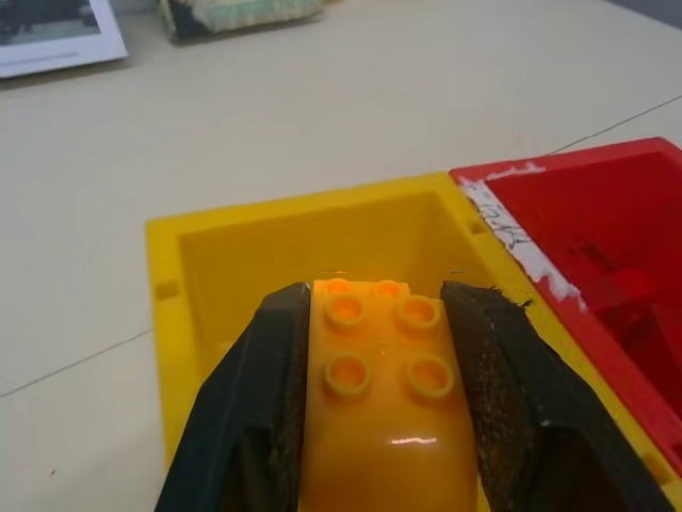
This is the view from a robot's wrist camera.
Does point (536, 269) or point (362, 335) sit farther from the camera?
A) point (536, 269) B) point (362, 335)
A
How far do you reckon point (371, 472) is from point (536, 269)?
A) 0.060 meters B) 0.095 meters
B
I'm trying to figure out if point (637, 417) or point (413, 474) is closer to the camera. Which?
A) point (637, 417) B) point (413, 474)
B
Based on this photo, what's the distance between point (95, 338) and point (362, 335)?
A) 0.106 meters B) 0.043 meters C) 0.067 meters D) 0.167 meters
D
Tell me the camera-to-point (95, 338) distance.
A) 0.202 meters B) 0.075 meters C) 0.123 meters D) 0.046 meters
A
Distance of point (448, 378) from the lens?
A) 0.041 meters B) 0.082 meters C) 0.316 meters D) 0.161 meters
B
